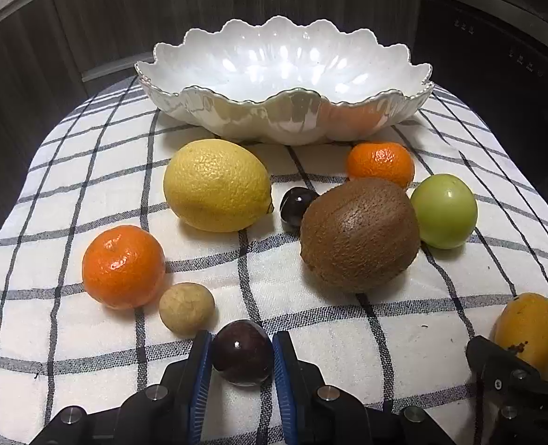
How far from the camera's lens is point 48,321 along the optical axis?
132 millimetres

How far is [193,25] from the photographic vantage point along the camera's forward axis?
648mm

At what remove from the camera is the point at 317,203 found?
0.463 ft

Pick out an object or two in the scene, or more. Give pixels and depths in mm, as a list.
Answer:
- checked tabletop (339, 331): 136 mm
- white bowl (283, 103): 162 mm
- dark plum (242, 358): 102 mm

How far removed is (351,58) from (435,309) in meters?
0.315

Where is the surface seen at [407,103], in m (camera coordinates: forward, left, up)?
(0.188, -0.101, 0.092)

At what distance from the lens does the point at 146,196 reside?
201 millimetres

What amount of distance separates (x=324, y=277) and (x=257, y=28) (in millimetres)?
363

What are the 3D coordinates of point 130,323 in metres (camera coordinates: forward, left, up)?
(0.136, 0.077, -0.054)

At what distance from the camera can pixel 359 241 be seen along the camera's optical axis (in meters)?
0.123

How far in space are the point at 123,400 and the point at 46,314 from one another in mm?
83

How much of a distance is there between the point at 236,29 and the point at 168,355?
392mm

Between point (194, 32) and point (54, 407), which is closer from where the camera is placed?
point (54, 407)

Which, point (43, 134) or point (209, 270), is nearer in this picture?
point (209, 270)

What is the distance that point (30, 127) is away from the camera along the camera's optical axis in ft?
2.331

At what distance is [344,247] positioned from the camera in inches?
4.89

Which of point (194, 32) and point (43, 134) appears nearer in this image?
point (194, 32)

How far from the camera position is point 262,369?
105 mm
